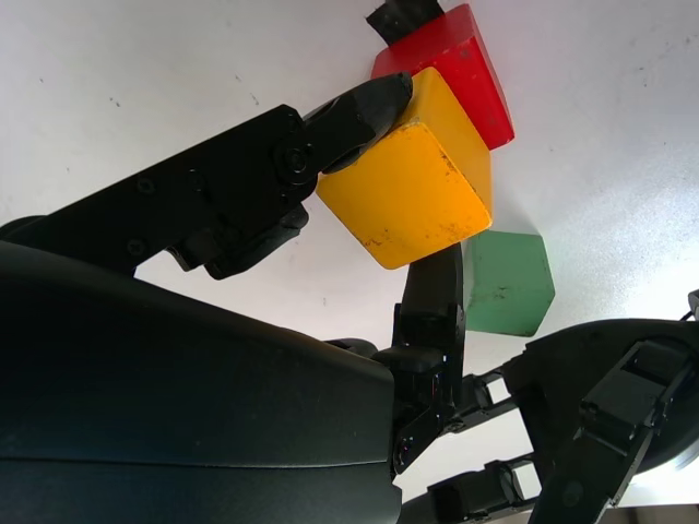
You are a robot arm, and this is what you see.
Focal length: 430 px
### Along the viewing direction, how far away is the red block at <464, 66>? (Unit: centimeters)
Roughly 15.8 cm from the viewpoint.

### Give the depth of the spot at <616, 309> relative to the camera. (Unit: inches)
The spot at <616, 309> sits about 12.5 in away.

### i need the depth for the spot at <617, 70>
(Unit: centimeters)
Around 20.3 cm.

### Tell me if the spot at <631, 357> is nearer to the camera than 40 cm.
Yes

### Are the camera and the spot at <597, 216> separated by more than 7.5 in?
Yes

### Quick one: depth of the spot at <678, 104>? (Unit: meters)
It's 0.210 m away.

